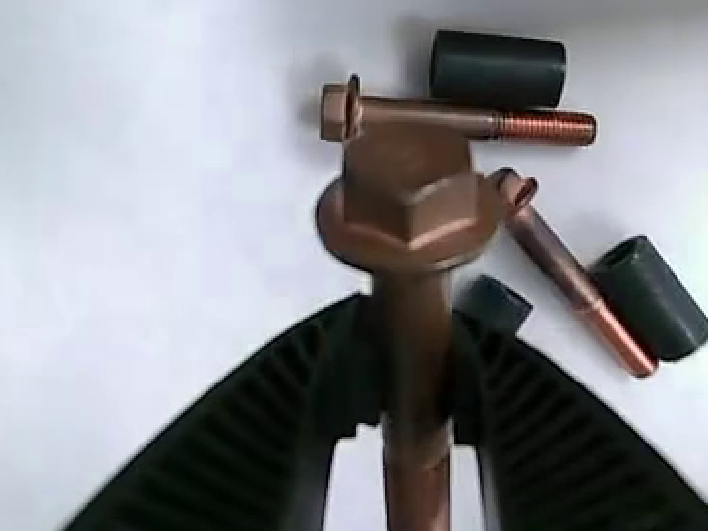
1. What distance separates point <437, 461> from the camera? In metres, please.
0.124 m
2. Check whether the distance from the camera to the copper bolt at <410, 233> is below 0.23 m.
Yep
3. i need the depth for point <276, 229>
In metres, please.
0.247 m
4. Depth of point <79, 282> from the viewer? In metres, please.
0.250 m
5. From the camera, how far is point <628, 410>? In metres, please.
0.258 m
